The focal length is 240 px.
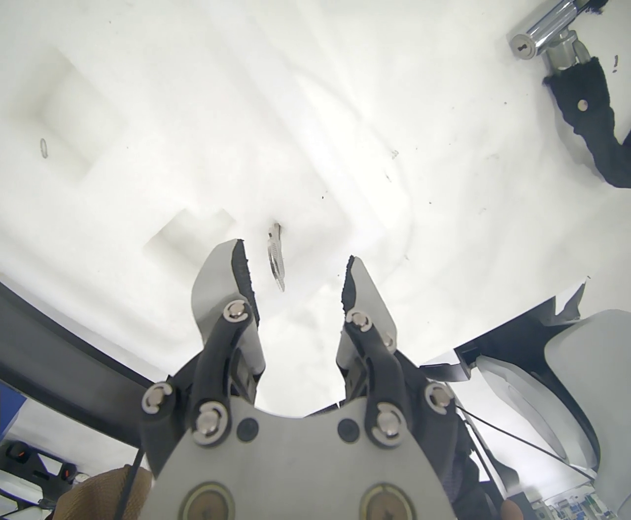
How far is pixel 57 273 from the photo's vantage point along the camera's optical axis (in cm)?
13.2

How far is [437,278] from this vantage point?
0.716 ft

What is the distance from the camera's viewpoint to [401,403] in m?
0.064

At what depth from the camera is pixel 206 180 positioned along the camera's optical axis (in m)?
0.124

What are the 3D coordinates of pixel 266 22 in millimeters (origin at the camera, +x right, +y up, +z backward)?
(-19, 129, -118)

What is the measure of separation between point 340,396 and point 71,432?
2.512 meters

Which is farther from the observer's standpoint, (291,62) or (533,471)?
(533,471)

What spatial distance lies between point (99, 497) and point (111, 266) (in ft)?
3.475

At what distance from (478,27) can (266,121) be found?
0.452 feet

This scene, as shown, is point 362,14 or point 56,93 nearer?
point 56,93

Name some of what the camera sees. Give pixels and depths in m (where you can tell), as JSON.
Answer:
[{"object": "white foam tray", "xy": [147, 123], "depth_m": 0.105}, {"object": "small flat silver metal key", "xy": [275, 263]}]

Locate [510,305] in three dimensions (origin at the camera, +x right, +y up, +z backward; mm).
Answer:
(226, -45, -245)

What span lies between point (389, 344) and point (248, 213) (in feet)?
0.369

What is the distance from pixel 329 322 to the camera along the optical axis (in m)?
0.235

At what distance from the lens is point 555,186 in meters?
0.179

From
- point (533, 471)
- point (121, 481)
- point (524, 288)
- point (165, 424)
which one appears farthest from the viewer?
point (533, 471)

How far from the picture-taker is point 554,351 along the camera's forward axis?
0.326 m

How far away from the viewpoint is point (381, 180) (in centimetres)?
16.8
